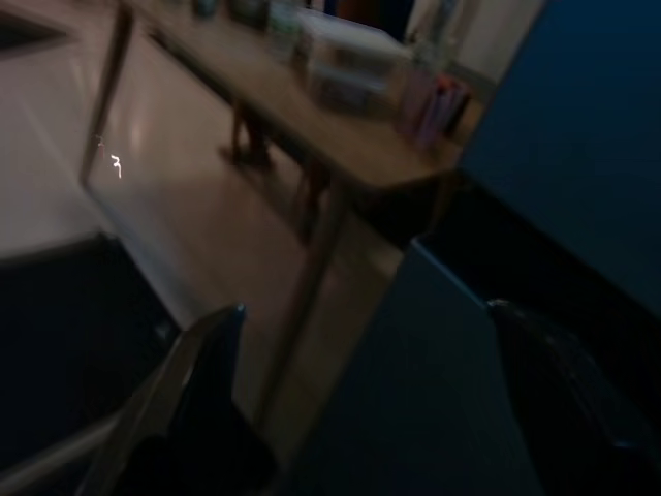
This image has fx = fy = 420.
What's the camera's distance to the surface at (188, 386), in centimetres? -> 7.5 centimetres
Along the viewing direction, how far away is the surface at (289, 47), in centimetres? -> 86.9 centimetres
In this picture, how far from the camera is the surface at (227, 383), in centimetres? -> 9.4 centimetres
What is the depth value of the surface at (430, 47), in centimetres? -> 80.9 centimetres
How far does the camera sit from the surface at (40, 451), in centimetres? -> 80.9 centimetres
